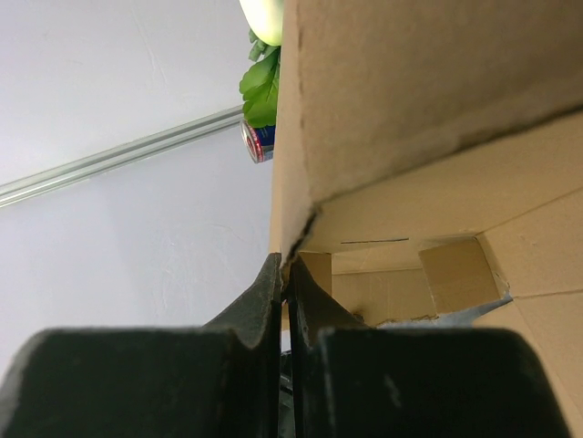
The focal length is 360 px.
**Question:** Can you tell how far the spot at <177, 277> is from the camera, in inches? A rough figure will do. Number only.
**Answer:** 27

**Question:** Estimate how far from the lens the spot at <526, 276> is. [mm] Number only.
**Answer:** 267

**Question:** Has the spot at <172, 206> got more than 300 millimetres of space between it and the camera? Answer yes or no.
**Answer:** yes

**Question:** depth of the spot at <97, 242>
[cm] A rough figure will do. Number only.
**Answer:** 69

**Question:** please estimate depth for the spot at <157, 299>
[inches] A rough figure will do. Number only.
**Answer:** 27

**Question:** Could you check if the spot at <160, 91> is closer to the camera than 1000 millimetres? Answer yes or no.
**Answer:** yes

